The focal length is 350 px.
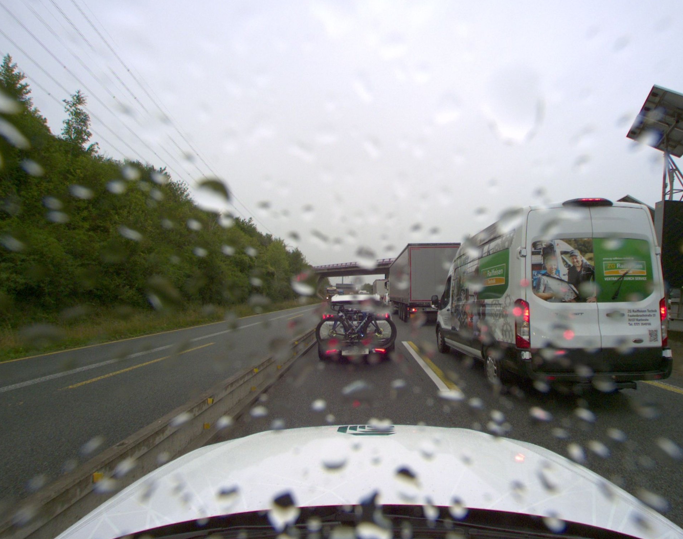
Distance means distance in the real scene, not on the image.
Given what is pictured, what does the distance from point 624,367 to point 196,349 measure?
9.92 meters

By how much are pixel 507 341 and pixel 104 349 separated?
36.2ft

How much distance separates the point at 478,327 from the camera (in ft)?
19.4

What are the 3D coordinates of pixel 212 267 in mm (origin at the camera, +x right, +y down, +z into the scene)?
(-10442, -87, 29292)

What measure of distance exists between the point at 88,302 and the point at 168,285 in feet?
17.3

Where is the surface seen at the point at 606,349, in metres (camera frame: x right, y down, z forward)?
(3.30, 0.98, 4.08)

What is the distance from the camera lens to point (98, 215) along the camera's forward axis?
81.3 feet

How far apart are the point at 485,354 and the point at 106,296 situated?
19147 millimetres

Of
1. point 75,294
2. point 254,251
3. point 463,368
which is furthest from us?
point 254,251

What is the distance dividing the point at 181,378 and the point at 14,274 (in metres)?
9.81

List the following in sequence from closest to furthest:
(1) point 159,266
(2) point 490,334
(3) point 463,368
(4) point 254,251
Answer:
(2) point 490,334
(3) point 463,368
(1) point 159,266
(4) point 254,251

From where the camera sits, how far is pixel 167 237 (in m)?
26.8

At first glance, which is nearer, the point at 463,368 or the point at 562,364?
the point at 562,364

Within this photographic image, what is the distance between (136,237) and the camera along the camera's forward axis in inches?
780

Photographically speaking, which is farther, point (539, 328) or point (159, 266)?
point (159, 266)

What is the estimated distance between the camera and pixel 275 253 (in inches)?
2251

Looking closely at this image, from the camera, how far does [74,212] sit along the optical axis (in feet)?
65.9

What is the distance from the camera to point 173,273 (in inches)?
903

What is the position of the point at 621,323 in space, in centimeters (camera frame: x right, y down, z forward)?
(353, 67, 413)

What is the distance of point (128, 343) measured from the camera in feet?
40.0

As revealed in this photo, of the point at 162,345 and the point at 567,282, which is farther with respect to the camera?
the point at 162,345

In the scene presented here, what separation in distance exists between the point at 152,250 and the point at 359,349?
74.7 ft

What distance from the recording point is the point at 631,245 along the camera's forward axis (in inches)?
169
